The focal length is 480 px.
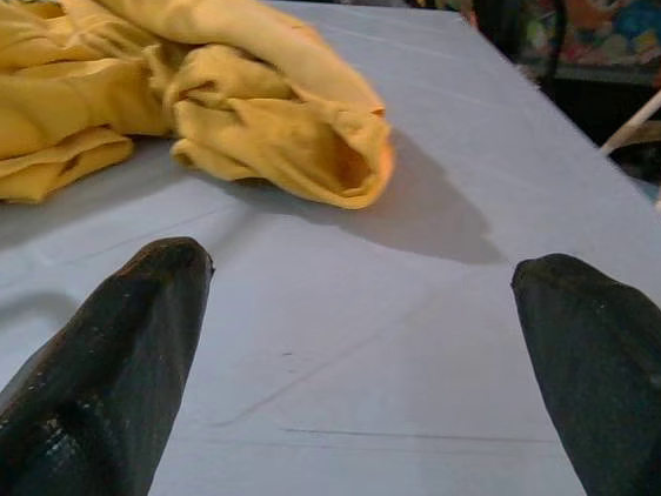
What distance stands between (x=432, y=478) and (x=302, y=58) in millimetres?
193

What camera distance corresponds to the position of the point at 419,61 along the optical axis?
48.4 cm

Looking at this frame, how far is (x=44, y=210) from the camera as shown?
0.778ft

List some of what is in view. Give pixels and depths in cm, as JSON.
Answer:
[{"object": "shirt", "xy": [165, 86], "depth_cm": 28.2}]

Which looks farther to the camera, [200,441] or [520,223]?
[520,223]

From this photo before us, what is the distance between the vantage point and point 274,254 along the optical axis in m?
0.220

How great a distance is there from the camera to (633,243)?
24.3 centimetres

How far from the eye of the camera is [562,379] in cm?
8.3

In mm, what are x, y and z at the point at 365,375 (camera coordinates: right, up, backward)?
(12, -45, -169)

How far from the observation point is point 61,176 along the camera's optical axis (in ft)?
0.824

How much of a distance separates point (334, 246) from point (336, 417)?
9.0 cm

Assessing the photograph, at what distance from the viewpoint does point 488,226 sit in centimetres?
24.8

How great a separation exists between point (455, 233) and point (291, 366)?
4.53 inches

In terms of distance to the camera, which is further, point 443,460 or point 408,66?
point 408,66

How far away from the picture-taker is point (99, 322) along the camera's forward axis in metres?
0.066

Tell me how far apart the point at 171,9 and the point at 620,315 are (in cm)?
29.3

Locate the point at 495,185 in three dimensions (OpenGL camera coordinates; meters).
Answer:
(0.097, 0.037, -0.283)

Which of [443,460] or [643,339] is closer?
[643,339]
